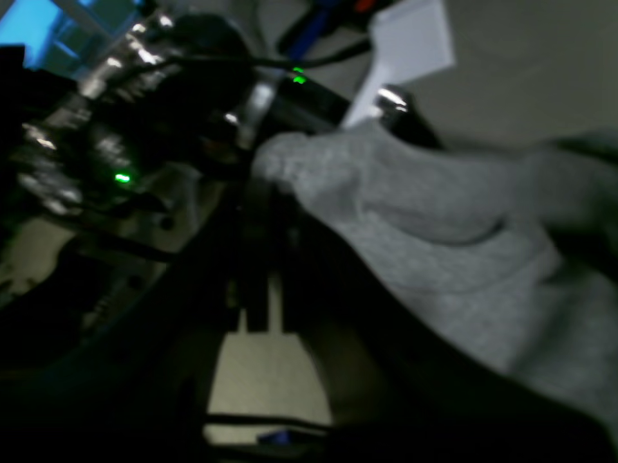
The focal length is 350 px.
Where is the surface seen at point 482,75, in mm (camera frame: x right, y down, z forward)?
(138, -126, 301)

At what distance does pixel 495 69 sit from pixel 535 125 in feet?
0.217

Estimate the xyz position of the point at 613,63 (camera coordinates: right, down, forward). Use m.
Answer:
(0.199, -0.111, 0.253)

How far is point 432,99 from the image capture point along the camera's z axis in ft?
1.036

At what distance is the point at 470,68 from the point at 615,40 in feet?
0.292

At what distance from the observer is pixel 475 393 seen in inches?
2.09

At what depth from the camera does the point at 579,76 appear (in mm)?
262

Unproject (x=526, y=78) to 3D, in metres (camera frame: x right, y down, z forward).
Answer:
(0.160, -0.113, 0.280)

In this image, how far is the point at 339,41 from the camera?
16.51 inches

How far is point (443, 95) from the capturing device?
312 millimetres

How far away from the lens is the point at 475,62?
0.310 meters

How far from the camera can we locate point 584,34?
272 millimetres

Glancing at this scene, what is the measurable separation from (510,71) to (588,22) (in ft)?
0.182

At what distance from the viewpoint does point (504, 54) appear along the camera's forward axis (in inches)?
11.76

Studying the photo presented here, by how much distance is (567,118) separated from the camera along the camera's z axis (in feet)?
0.830

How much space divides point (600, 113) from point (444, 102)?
0.103 meters
